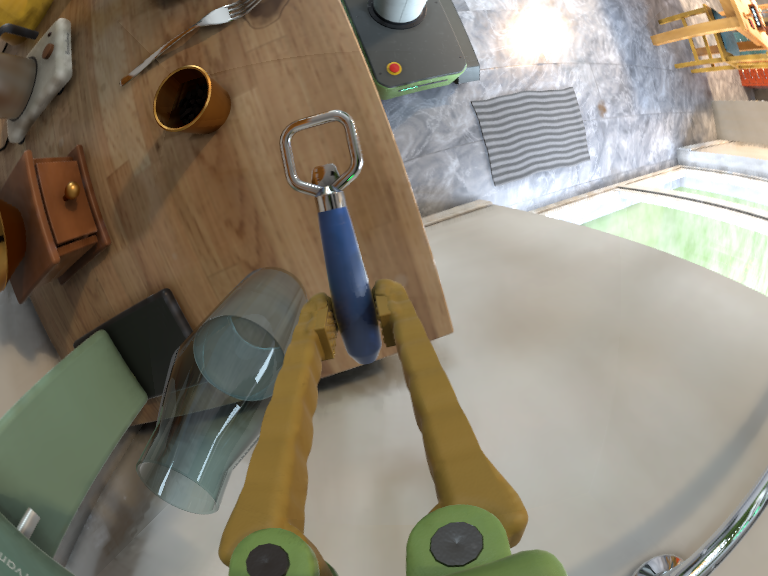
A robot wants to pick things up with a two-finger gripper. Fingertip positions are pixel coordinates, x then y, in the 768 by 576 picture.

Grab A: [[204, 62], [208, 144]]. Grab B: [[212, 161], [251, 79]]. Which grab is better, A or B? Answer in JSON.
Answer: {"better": "A", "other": "slips"}

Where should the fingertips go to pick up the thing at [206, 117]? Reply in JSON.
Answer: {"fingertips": [[186, 145], [225, 71]]}

